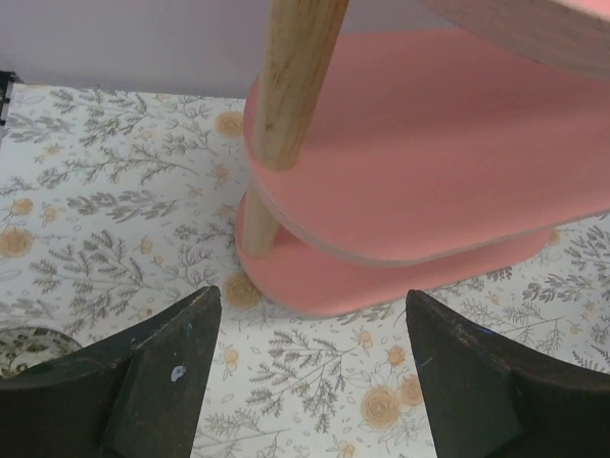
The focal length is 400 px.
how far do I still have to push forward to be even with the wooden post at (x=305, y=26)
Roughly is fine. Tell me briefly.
About 8cm, forward only.
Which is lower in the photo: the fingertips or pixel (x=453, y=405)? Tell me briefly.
Pixel (x=453, y=405) is lower in the photo.
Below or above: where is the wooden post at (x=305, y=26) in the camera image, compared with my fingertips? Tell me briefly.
In the camera image, the wooden post at (x=305, y=26) is above the fingertips.
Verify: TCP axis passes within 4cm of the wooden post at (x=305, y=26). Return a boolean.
false
